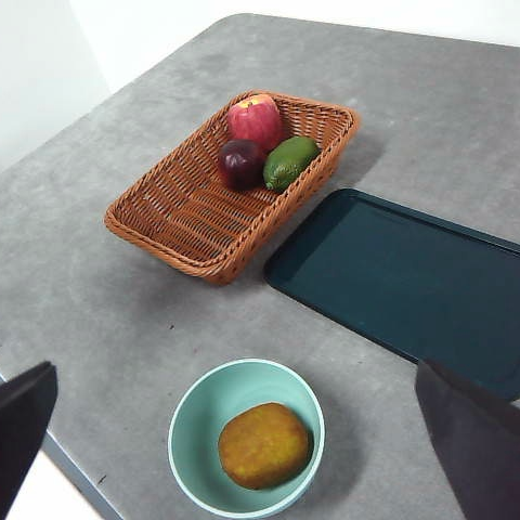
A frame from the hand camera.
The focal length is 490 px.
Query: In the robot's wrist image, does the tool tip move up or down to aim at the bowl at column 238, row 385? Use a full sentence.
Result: From the wrist cam's viewpoint, getting the tool on the bowl at column 238, row 385 means going down.
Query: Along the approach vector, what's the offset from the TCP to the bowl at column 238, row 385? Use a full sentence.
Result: In the gripper's forward direction, the gap from the tips to the bowl at column 238, row 385 measures 25.2 cm.
